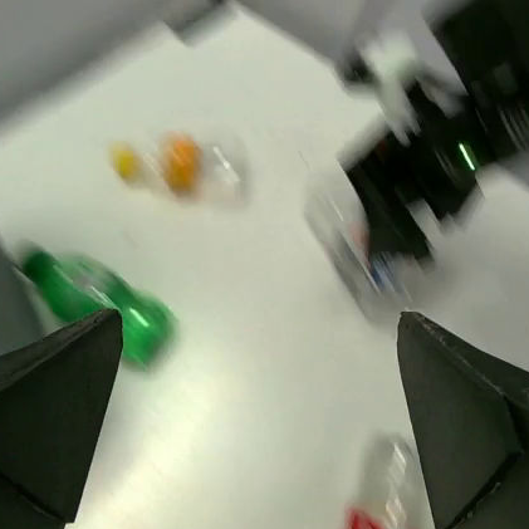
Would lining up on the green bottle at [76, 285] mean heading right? no
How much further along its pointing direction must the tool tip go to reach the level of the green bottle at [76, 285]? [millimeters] about 186 mm
